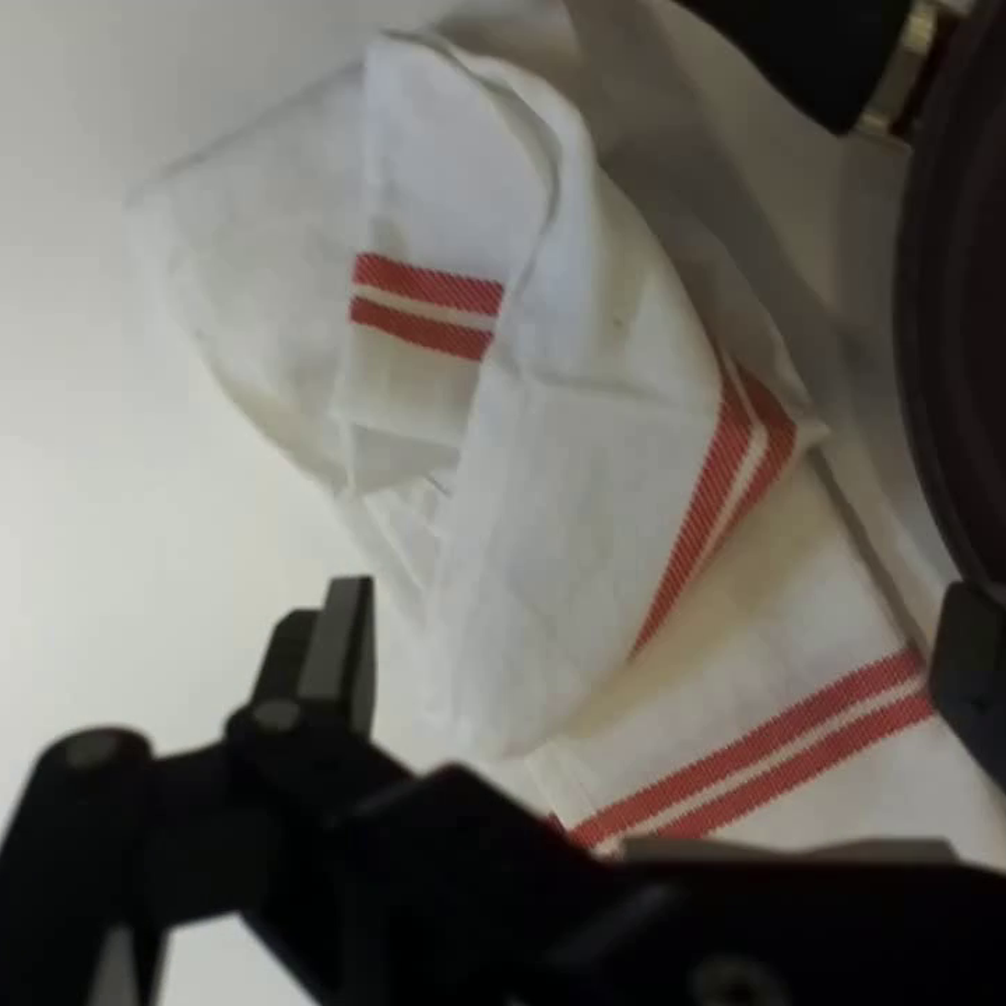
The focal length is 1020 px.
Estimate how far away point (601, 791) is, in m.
0.34
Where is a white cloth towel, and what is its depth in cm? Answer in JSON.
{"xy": [478, 323], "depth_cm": 31.9}
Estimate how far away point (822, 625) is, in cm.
32.6
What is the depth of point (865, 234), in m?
0.32
